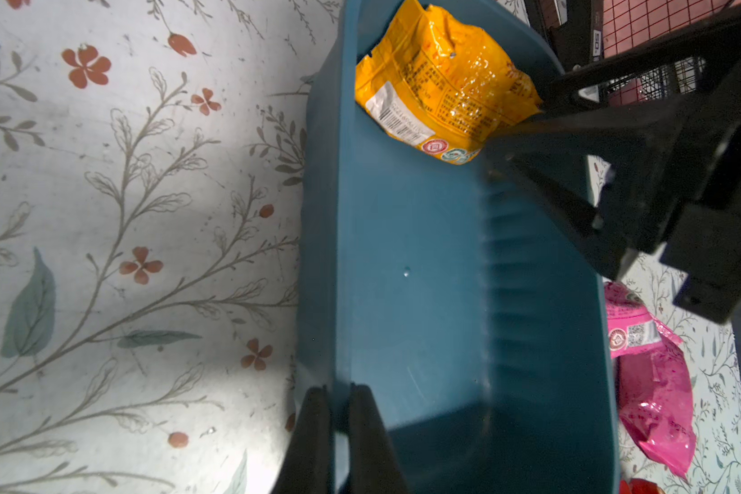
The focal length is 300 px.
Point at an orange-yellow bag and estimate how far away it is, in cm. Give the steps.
Pixel: (441, 87)
Opposite edges: (380, 41), (497, 127)
Size in the image = √((497 − 380)² + (127 − 41)²) = 145 px
Actual size ≈ 8.3 cm
Depth = focal length × actual size / size in the image = 300 × 8.3 / 145 = 17.2 cm
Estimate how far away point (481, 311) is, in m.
0.199
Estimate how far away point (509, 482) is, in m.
0.161
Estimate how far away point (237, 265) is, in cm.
14.0
